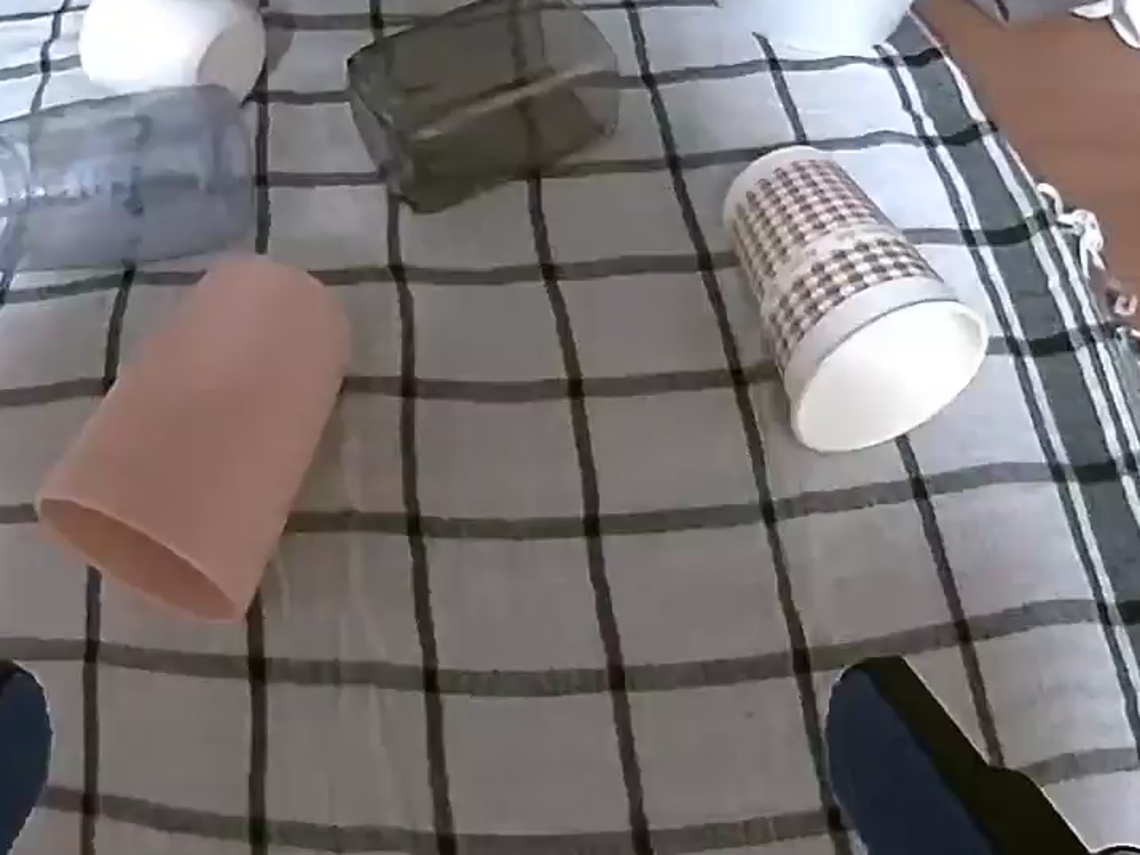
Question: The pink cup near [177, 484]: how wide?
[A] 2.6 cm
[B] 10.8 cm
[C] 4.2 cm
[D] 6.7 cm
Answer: D

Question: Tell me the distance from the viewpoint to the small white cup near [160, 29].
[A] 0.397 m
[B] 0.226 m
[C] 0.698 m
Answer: A

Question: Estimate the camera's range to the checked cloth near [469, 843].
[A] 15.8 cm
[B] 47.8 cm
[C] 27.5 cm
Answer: C

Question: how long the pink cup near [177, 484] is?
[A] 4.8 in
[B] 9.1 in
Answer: A

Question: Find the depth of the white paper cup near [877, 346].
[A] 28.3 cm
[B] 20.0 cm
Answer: A

